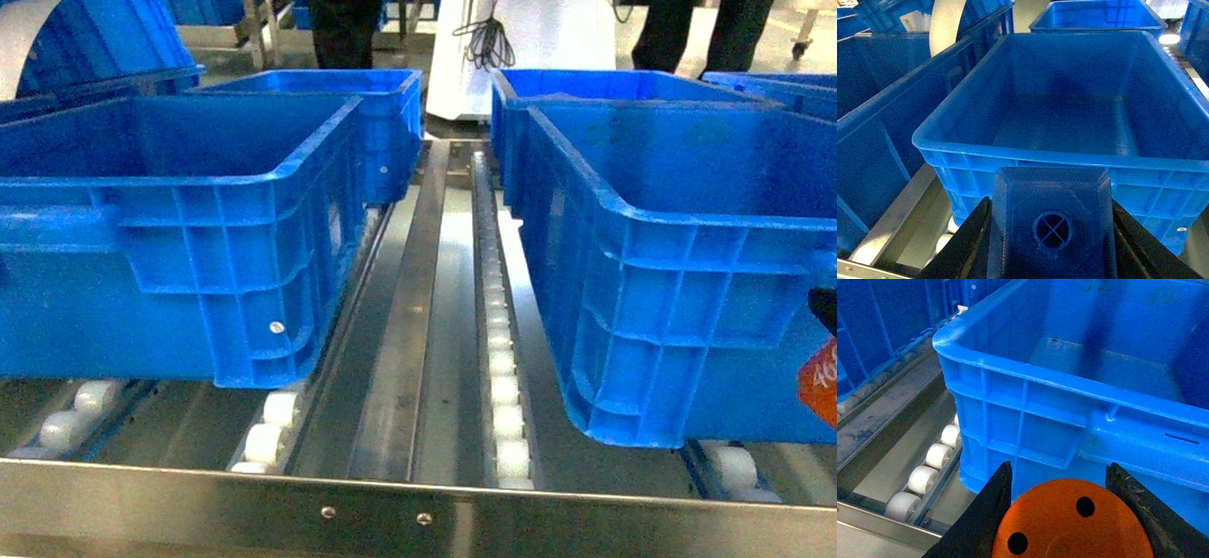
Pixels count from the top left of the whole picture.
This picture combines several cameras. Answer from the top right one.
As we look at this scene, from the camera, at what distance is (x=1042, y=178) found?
0.077 meters

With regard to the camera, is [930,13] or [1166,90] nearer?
[1166,90]

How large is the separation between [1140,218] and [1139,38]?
0.422m

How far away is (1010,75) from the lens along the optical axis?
601mm

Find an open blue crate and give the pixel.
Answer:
[1040,150]

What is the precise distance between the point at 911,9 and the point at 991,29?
240mm

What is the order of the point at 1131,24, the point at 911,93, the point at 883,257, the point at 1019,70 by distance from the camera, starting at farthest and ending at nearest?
the point at 1131,24 → the point at 1019,70 → the point at 911,93 → the point at 883,257

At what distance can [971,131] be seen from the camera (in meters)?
0.387

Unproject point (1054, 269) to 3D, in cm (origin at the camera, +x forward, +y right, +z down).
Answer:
(6.8, 0.9, 3.9)

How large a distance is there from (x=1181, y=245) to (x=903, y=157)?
16.77 inches

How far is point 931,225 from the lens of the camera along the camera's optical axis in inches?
14.63

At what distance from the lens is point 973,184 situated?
27.7 cm

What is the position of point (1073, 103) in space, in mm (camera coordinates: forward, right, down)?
(596, 127, -90)

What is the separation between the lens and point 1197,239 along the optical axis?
30.6cm

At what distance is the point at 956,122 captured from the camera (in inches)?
13.33

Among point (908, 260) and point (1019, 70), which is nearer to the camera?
point (908, 260)

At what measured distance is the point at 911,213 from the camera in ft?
1.205

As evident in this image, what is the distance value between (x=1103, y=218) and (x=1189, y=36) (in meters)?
0.950
